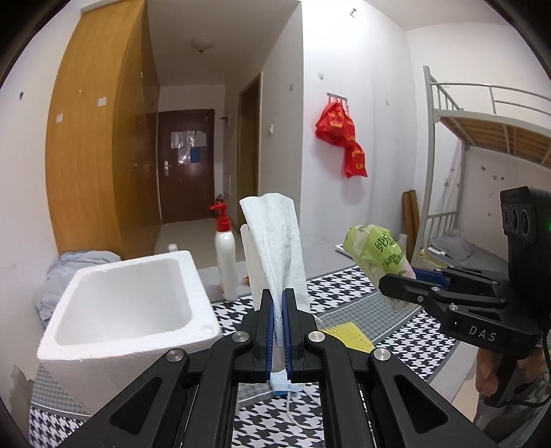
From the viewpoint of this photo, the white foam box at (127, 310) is 0.8 ft away.
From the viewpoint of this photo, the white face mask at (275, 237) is 0.5 ft away.
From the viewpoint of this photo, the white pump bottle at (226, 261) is 1.3 ft away.
